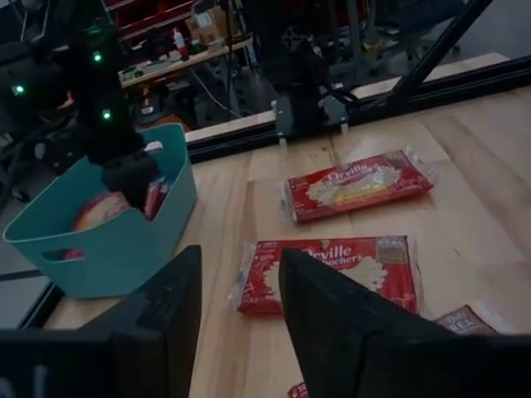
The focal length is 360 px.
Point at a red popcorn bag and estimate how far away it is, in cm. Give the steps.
Location: (389, 177)
Opposite edges: (288, 201), (428, 168)
Span in pixels = sqrt((428 - 288)^2 + (201 - 168)^2) = 144 px
Physical span: about 18.1 cm
Depth = focal length * physical span / span in pixels = 360 * 18.1 / 144 = 45.3 cm
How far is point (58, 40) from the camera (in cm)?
33.1
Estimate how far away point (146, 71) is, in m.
2.95
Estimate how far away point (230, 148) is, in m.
0.69
